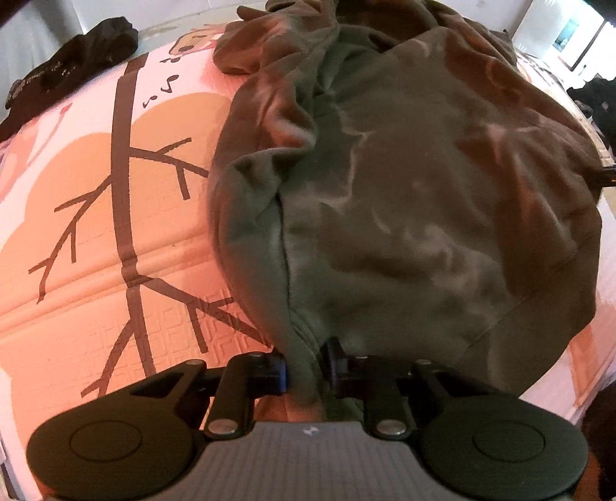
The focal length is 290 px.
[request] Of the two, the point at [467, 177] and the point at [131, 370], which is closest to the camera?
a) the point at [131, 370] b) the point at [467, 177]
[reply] a
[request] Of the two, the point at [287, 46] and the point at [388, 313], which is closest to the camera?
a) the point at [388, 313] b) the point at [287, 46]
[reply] a
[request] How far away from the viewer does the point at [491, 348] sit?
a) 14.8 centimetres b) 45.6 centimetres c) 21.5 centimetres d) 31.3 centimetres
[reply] a
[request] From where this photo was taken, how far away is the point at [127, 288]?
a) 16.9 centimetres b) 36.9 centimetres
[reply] a
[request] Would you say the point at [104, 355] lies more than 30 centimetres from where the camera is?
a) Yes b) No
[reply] b
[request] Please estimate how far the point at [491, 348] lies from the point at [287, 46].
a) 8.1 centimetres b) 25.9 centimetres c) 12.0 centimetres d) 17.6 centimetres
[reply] b
